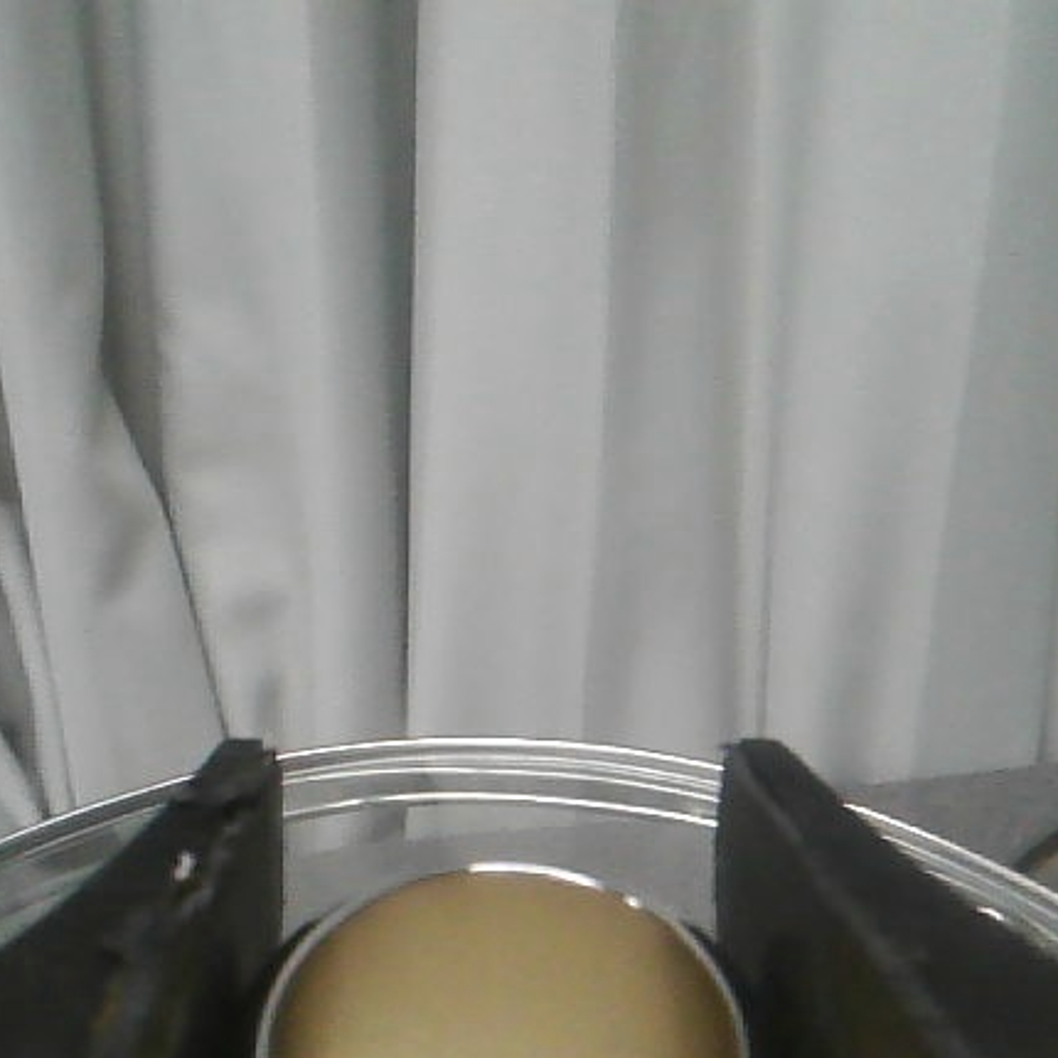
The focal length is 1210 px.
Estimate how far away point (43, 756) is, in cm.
55.4
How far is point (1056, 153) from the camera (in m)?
0.526
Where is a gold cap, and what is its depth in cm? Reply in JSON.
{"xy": [500, 1022], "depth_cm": 7.3}
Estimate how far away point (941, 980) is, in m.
0.071
